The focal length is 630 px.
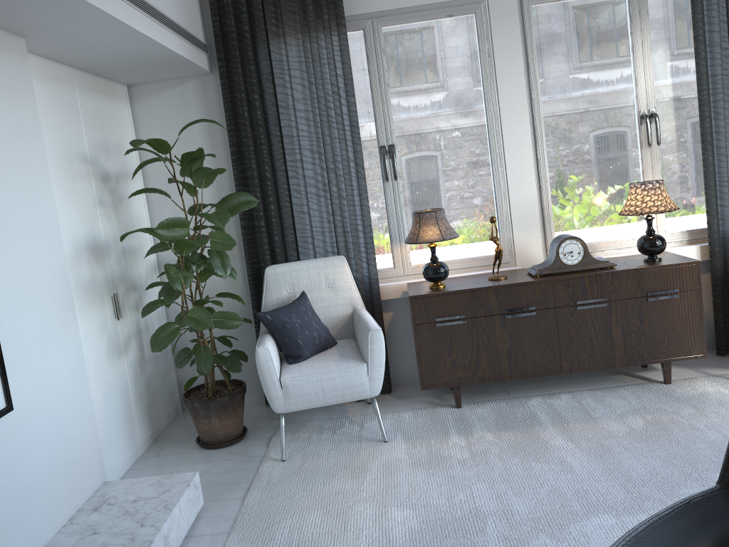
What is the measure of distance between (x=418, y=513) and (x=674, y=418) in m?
1.28

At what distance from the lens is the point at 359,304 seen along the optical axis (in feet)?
11.0

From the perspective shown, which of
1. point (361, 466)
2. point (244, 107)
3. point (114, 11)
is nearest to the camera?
point (114, 11)

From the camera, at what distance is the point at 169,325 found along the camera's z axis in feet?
9.43

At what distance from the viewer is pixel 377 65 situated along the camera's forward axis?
11.3ft

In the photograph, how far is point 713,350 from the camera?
353 cm

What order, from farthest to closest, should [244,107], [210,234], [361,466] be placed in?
[244,107] → [210,234] → [361,466]

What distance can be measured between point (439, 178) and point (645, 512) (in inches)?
78.3

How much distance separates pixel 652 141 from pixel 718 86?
40 cm

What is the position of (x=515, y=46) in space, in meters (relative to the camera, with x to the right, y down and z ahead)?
(0.81, -1.09, 3.41)

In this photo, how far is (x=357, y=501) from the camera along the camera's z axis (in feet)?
7.84

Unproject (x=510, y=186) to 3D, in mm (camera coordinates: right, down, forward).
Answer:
(811, -343, 3495)

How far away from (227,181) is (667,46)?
2511 mm

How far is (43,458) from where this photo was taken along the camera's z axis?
213cm

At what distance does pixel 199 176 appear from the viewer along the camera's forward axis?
2.84 meters

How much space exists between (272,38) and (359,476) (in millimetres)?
2218

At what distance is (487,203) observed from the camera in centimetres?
353

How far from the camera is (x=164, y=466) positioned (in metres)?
2.96

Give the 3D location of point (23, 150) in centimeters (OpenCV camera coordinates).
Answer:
(-122, -35, 225)

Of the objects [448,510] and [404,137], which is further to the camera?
[404,137]

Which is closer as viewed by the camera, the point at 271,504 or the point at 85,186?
the point at 271,504

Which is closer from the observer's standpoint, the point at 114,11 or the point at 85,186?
the point at 114,11

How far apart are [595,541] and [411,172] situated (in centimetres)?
211
